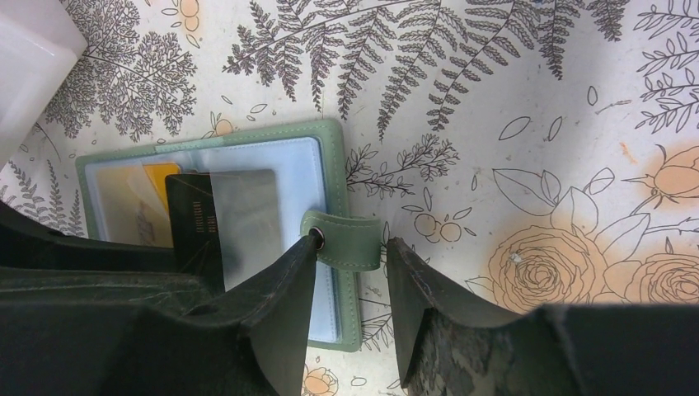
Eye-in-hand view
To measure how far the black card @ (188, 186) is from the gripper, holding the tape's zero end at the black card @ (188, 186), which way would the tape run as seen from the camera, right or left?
right
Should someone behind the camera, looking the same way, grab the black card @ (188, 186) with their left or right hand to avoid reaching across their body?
left
